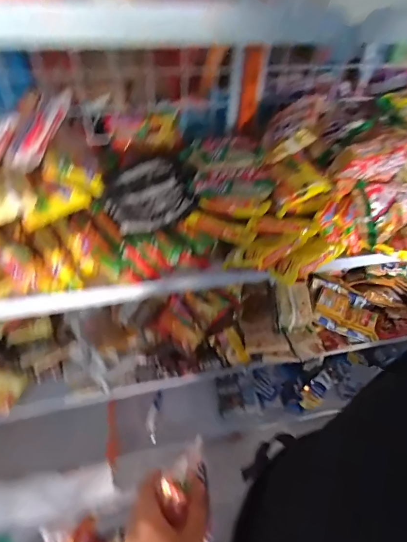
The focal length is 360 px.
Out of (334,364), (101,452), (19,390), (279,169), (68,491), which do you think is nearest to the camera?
(279,169)

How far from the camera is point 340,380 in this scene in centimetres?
130.4

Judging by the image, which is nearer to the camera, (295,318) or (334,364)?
(295,318)

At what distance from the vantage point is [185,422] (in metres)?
1.20

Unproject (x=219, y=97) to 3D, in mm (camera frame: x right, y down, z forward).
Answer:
(35, -365, 767)

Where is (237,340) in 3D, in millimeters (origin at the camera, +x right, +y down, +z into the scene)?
(88, 182, 922)

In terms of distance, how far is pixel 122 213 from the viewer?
625 mm

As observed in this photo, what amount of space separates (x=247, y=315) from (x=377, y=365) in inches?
22.94

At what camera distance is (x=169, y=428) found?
1.18 metres

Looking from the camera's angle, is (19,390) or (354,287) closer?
(19,390)

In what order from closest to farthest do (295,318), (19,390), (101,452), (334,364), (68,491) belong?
(19,390) < (295,318) < (68,491) < (101,452) < (334,364)

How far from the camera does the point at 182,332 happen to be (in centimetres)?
93.5

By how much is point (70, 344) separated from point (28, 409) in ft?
0.58

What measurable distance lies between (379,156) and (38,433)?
1.17 m

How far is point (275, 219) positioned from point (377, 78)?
46.0 cm

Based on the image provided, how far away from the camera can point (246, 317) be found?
41.10 inches

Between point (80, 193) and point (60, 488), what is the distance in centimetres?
90.5

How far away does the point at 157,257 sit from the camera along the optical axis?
24.72 inches

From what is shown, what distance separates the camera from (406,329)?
102.8cm

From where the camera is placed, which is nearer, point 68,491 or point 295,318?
point 295,318

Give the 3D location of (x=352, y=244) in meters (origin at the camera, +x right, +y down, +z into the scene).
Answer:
(0.293, -0.052, 0.698)

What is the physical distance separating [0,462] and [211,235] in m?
0.91

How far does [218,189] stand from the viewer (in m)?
0.66
